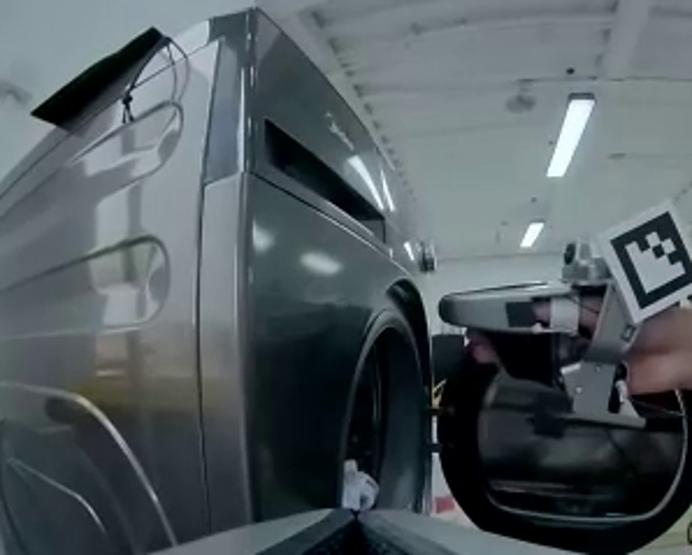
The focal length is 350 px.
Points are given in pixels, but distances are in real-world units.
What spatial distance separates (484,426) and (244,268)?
1.700ft

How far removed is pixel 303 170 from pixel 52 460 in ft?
1.01

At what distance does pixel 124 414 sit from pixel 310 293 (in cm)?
13.9

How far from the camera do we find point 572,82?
7.734 feet

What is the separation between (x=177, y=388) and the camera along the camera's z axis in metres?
0.17

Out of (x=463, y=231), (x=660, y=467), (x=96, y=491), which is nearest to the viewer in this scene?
(x=96, y=491)

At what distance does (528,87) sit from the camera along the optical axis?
2.49 metres

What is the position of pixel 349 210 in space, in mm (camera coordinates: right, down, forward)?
(3, -59, 310)

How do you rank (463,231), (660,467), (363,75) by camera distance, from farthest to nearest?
1. (463,231)
2. (363,75)
3. (660,467)

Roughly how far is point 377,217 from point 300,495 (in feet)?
0.88

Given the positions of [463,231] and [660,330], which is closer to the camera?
[660,330]

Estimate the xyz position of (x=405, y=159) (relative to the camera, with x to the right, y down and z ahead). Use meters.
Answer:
(0.610, -1.260, 3.655)

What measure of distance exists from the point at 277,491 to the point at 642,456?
1.864 feet

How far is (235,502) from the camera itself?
5.92 inches

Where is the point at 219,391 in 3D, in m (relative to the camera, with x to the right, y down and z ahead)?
(-0.064, 0.055, 0.163)

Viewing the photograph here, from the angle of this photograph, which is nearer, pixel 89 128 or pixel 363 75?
pixel 89 128

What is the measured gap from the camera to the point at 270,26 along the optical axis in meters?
0.22

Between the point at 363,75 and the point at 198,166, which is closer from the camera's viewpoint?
the point at 198,166

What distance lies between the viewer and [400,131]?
3187 millimetres

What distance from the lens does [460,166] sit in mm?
3750

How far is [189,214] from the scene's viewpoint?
0.19 m

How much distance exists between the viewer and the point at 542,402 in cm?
48.9

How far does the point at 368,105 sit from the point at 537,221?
350.7 cm
